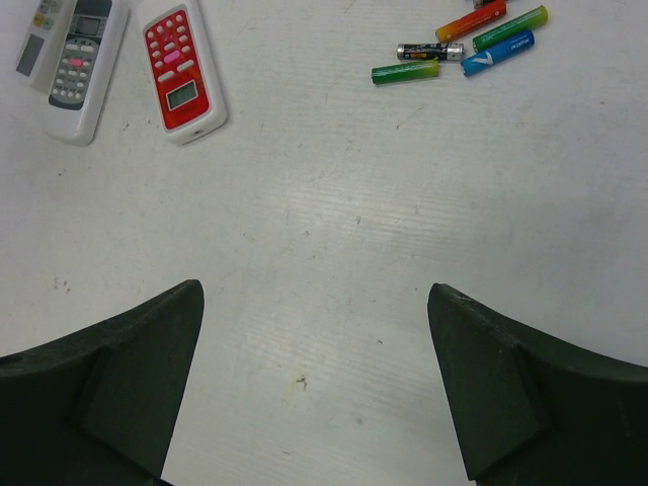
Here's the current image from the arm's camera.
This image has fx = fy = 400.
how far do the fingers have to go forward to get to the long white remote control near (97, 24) about 28.6 cm
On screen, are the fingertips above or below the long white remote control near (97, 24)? below
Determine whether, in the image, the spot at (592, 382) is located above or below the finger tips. below
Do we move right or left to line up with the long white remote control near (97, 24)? left
